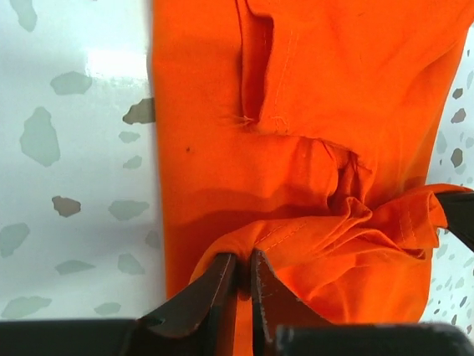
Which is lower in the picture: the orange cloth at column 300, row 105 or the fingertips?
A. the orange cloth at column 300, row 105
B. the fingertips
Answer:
B. the fingertips
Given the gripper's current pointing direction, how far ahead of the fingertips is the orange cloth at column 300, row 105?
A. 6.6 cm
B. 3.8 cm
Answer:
A. 6.6 cm
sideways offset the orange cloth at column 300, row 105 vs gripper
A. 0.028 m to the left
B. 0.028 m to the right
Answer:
B. 0.028 m to the right
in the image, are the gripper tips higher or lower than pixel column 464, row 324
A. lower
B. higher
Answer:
B. higher
